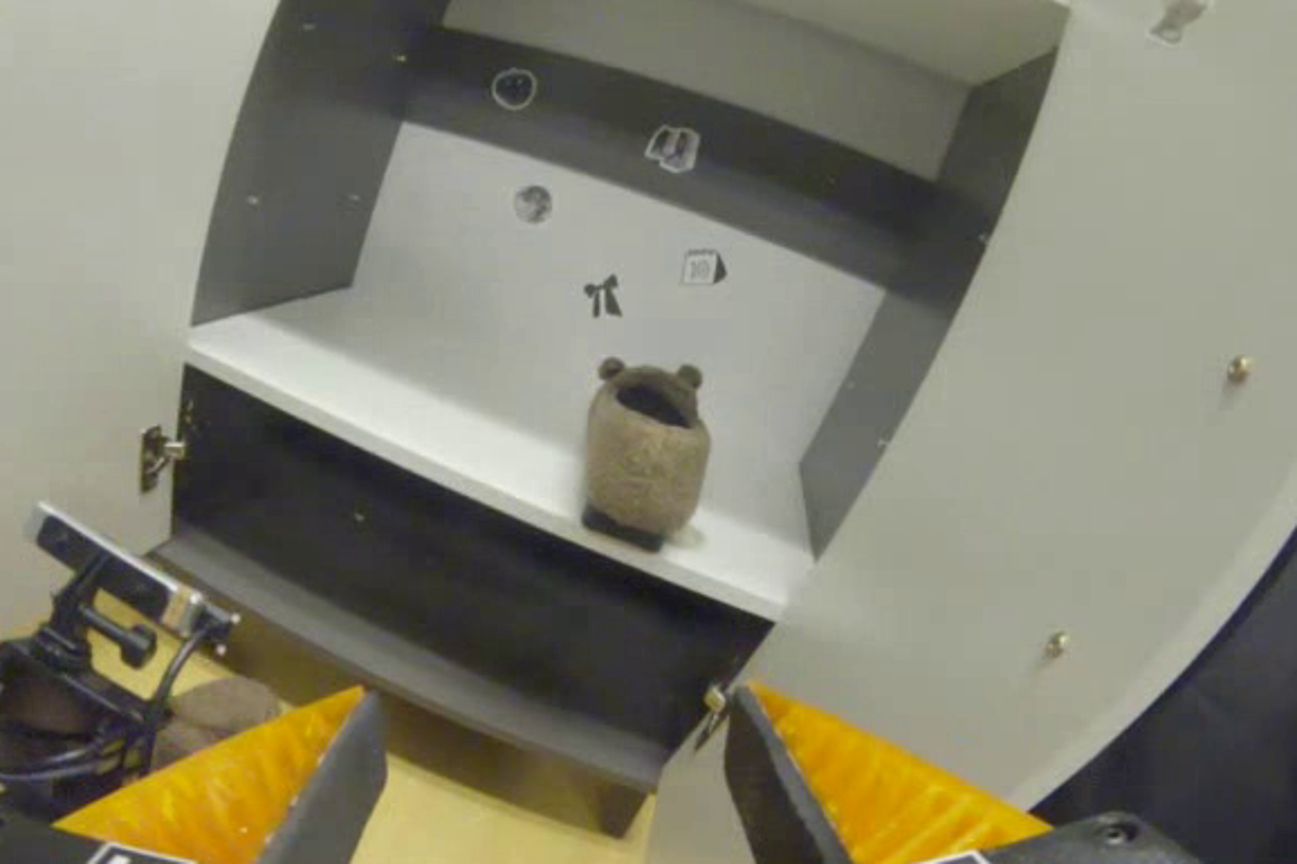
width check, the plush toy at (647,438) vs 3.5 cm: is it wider Yes
